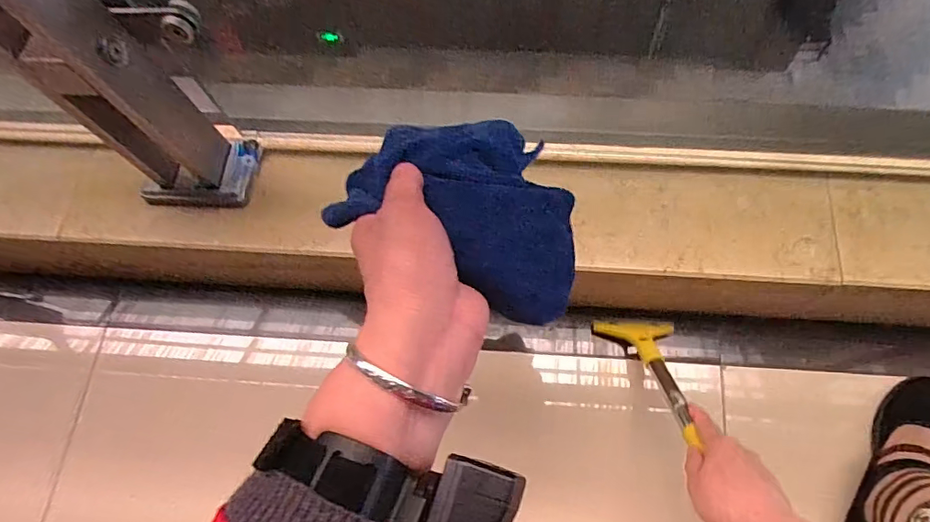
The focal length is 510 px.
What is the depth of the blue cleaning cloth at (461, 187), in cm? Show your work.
Edges: (347, 179), (571, 294)
Physical size ≈ 15.2 cm
Apparent size = √((571 − 347)² + (294 − 179)²) = 252 px
Distance = focal length × physical size / apparent size = 510 × 15.2 / 252 = 30.8 cm
